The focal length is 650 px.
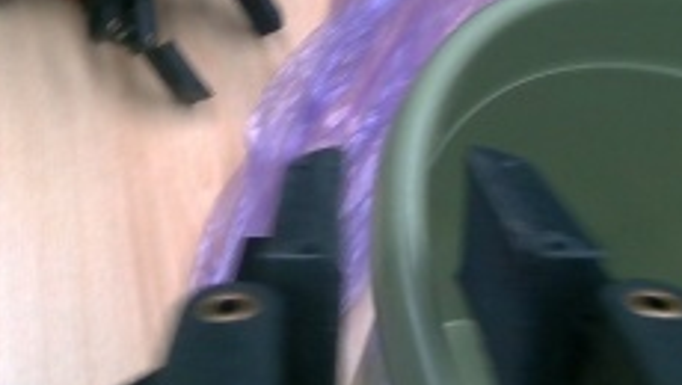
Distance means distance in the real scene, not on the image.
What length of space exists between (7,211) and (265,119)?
0.451ft

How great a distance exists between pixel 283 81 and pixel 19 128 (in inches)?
5.72

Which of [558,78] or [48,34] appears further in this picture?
[48,34]

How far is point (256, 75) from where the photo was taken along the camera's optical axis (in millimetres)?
408

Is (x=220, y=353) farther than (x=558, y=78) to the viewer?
No

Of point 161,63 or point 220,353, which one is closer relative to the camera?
point 220,353

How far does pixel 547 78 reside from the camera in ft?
0.663

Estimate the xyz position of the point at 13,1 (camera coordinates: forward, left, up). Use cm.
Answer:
(40.0, 20.6, 12.1)

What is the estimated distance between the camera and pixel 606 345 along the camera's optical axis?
69 mm

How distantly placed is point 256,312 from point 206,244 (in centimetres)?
26.5

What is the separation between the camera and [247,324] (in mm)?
65

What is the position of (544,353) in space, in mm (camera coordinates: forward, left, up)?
(78, -24, -19)

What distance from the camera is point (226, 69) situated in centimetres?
40.5

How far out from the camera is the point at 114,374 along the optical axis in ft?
0.938

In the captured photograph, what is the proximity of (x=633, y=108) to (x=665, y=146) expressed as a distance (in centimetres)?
2.1

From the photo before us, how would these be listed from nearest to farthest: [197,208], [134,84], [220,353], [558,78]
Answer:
[220,353] → [558,78] → [197,208] → [134,84]

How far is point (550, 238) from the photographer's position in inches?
3.07

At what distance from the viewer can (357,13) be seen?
409mm

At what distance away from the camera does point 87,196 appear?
0.333 m

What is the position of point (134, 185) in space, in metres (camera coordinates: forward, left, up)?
(0.343, 0.109, 0.004)

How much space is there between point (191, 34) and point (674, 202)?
0.305m

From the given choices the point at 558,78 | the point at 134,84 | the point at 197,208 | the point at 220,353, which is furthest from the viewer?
the point at 134,84

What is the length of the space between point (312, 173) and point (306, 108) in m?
0.278
